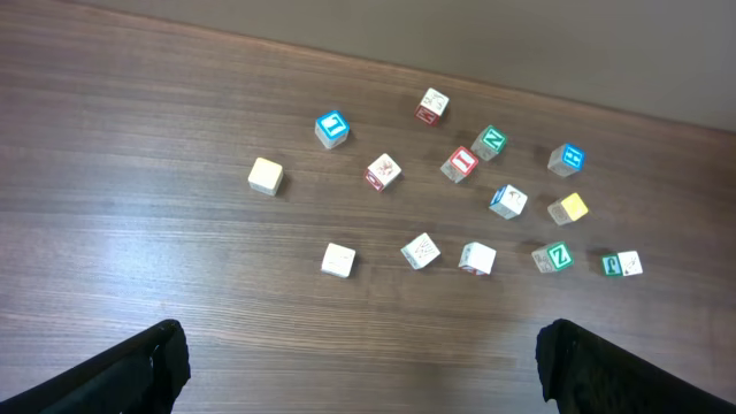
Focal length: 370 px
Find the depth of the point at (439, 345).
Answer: Looks like 0.435 meters.
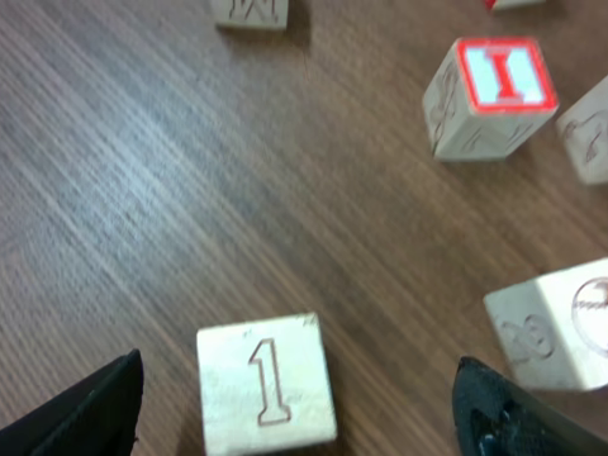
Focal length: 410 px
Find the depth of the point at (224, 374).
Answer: Looks like 0.097 meters.
